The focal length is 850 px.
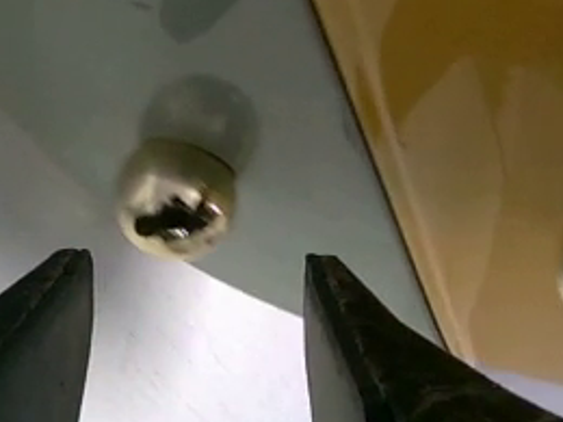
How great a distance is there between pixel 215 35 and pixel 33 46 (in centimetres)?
3.1

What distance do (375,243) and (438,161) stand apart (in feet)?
0.11

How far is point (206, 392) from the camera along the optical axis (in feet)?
1.06

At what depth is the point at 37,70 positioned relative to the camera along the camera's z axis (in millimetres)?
131

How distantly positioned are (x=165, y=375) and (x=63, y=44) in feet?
0.61

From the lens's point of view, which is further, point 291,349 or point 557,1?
point 291,349

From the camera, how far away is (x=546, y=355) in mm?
185

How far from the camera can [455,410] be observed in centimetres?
8.1

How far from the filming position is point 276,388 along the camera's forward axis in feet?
1.28

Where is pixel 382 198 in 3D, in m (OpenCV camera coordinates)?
(0.016, -0.002, 0.142)

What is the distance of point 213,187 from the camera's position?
14.2cm

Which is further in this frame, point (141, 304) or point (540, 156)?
point (141, 304)

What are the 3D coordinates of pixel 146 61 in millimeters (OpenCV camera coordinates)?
(-20, -22, 122)

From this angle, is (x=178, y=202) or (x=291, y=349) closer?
(x=178, y=202)

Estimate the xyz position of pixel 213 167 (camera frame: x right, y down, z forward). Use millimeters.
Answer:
(-12, -7, 142)

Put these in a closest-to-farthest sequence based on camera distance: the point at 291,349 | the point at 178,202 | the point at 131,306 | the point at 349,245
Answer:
the point at 178,202
the point at 349,245
the point at 131,306
the point at 291,349

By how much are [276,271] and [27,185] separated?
0.07 m

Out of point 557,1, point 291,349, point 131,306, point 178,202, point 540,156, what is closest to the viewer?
point 557,1

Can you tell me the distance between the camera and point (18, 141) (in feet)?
0.67

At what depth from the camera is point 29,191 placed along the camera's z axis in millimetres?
211

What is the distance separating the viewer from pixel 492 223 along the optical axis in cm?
13.9

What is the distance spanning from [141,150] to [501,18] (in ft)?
0.22

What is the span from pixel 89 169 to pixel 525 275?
0.08 meters
